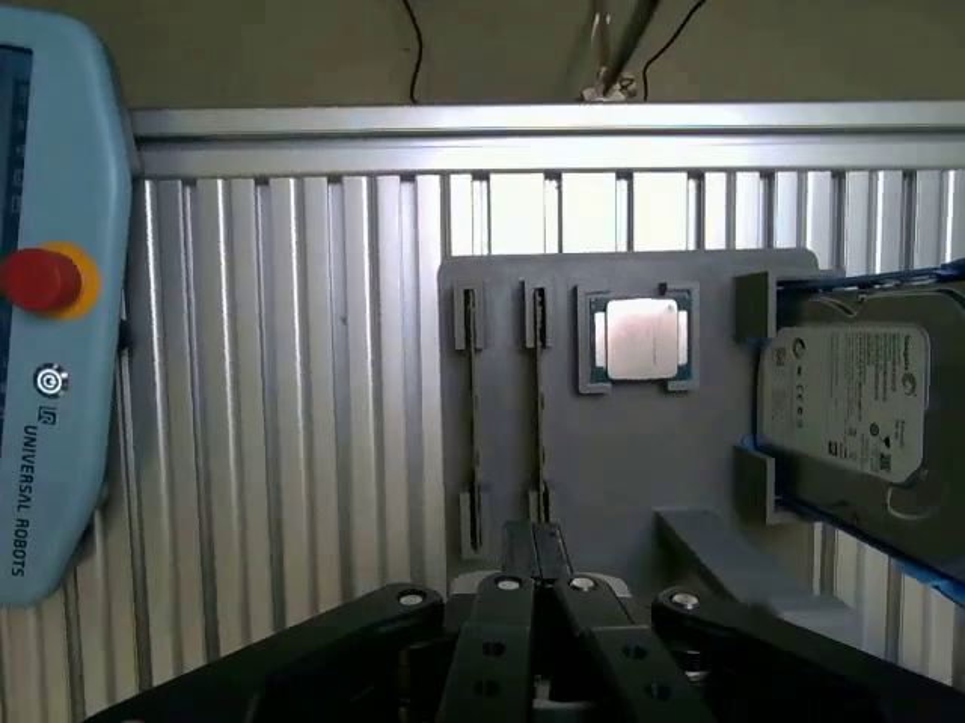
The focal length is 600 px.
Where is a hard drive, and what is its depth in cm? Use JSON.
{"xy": [863, 365], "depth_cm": 23.5}
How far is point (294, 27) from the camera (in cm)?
115.3
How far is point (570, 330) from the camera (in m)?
0.324
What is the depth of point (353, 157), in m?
0.327
